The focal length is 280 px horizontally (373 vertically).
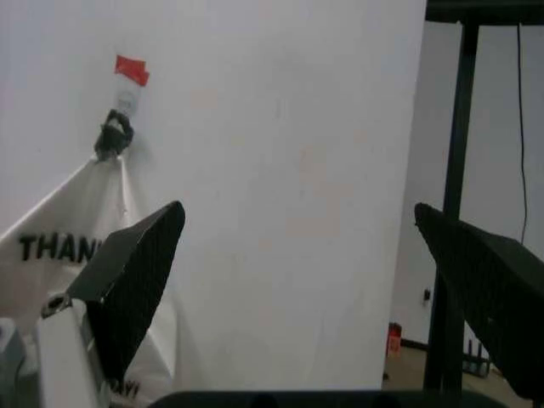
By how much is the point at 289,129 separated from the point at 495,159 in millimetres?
2236

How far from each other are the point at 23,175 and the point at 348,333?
58.2 centimetres

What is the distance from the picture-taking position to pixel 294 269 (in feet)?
1.56

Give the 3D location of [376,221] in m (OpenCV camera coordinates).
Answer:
(0.189, 0.019, 0.491)

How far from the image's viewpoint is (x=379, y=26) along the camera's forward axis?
1.668ft

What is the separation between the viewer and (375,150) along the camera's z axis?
19.59 inches

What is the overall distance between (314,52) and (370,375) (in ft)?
1.44

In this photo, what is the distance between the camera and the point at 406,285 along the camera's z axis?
2343mm

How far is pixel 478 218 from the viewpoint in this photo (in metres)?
2.02

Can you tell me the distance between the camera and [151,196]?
0.46 m

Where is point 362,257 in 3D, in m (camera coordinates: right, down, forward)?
(0.163, 0.066, 0.486)

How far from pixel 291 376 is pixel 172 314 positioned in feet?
0.69

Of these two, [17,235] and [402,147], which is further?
[402,147]

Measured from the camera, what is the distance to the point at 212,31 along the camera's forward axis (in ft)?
1.60

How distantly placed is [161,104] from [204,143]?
89 mm

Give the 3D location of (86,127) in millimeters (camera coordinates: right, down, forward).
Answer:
(-313, -101, 463)

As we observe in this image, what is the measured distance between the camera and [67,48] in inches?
18.46

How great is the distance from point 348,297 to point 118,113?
0.45m

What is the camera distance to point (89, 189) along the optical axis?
0.45 metres
